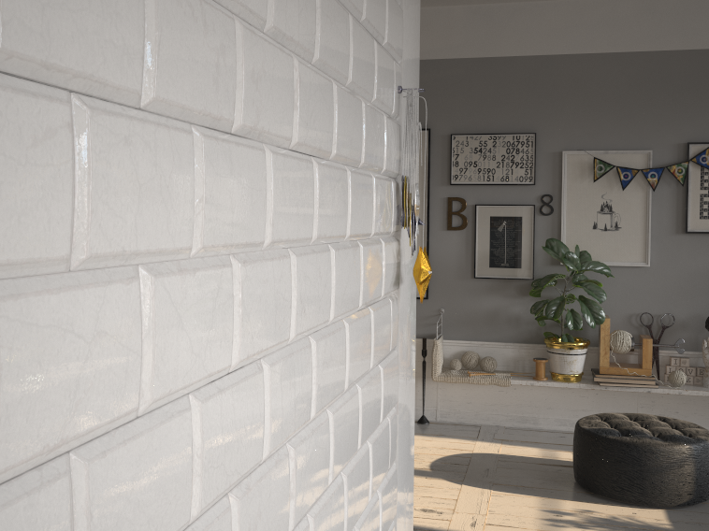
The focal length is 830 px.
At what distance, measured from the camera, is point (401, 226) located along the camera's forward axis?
1697mm

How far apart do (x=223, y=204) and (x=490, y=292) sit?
529 cm

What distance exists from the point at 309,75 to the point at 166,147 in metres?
0.43

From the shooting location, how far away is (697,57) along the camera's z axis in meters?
5.55

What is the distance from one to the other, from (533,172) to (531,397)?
159 centimetres

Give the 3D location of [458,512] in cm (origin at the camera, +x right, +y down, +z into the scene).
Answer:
(52, 124, 420)

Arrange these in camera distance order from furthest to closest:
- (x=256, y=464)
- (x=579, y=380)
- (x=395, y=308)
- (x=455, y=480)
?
(x=579, y=380) → (x=455, y=480) → (x=395, y=308) → (x=256, y=464)

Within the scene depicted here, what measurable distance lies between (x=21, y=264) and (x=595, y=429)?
4.41 meters

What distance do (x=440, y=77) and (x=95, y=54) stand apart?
558 cm

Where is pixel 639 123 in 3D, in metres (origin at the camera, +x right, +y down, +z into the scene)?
(1.94, -0.97, 5.66)

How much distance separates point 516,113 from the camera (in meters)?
5.84

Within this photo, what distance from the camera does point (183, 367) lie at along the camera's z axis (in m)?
0.71

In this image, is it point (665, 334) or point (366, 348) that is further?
point (665, 334)

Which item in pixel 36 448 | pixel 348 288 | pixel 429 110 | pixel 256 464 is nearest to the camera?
pixel 36 448

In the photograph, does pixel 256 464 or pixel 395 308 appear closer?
pixel 256 464

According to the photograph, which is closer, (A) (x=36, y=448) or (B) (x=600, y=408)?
(A) (x=36, y=448)

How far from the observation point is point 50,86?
0.52 meters

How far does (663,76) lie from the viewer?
5.61 m

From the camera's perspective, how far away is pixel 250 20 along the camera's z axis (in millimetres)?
856

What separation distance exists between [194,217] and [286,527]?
466 millimetres

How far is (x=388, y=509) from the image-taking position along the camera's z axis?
5.50 ft

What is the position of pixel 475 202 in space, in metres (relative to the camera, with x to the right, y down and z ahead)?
(0.87, -0.45, 5.94)

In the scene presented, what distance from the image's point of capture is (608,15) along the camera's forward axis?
566cm
